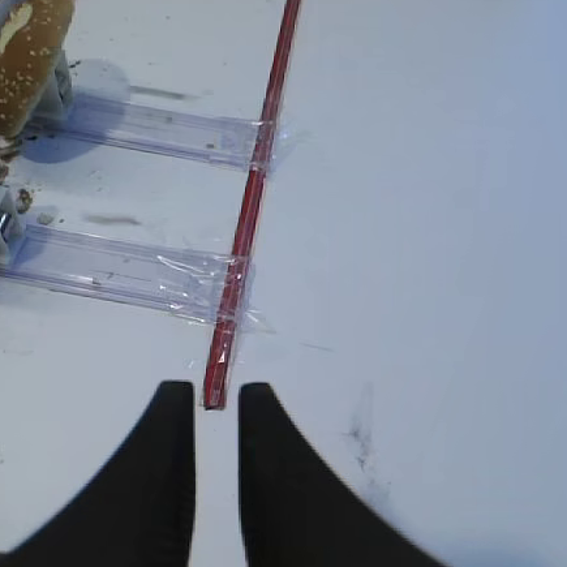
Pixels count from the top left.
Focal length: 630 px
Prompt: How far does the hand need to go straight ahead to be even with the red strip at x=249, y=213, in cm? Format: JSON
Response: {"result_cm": 25.2}

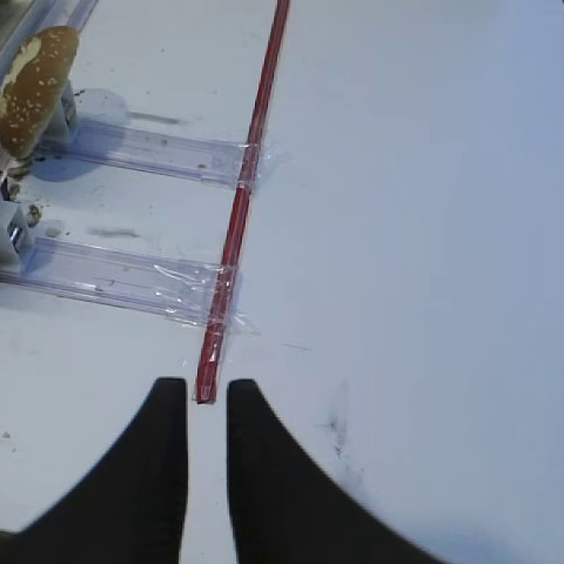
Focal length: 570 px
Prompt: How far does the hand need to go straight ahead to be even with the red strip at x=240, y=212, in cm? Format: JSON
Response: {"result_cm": 26.2}

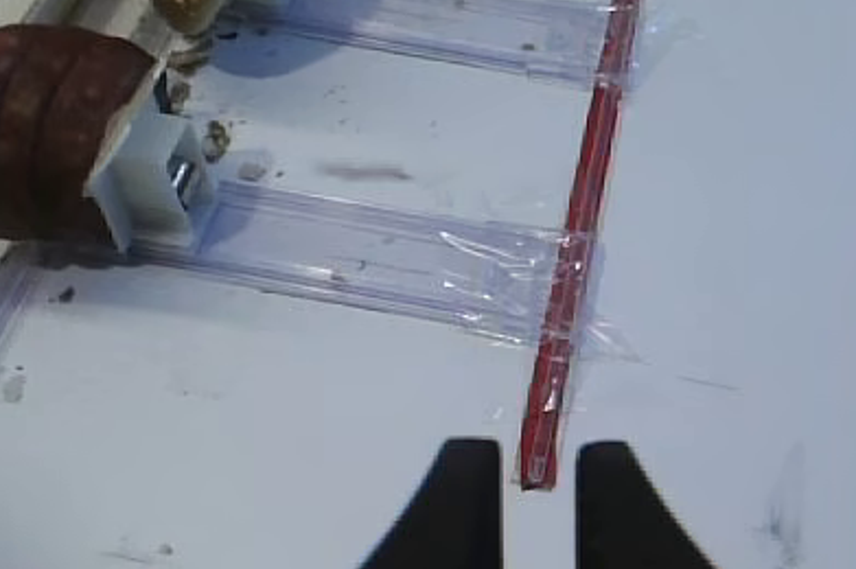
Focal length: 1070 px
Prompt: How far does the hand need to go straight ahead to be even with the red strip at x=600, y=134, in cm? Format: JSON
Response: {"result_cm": 26.2}

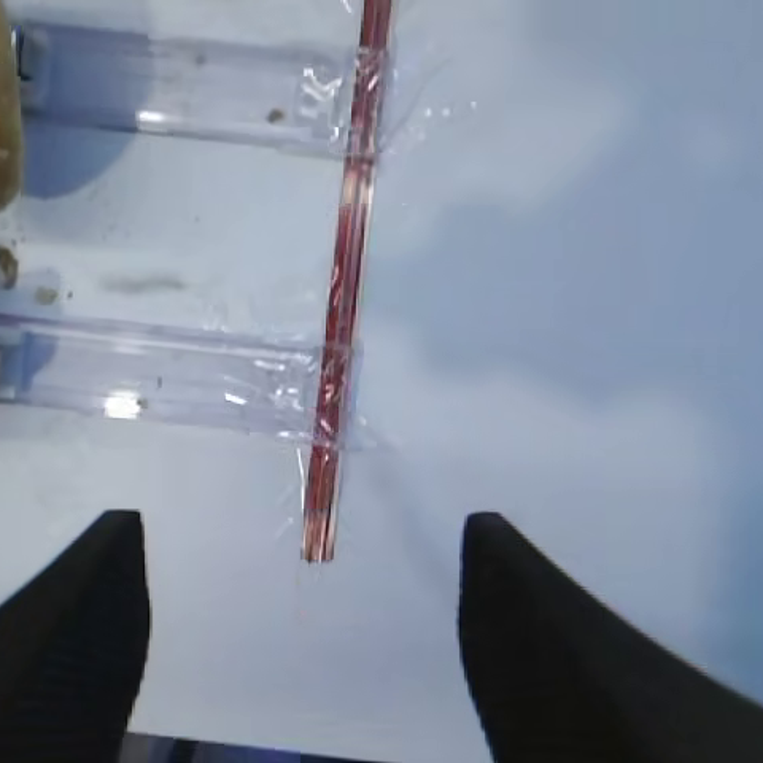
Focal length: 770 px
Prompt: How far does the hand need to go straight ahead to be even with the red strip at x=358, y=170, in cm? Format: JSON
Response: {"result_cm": 19.0}

